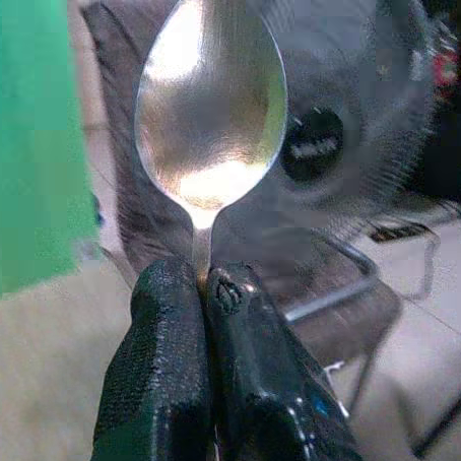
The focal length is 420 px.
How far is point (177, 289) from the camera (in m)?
0.080
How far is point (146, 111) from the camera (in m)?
0.120
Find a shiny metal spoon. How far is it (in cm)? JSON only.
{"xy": [210, 113], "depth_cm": 11.7}
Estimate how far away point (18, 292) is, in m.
0.319
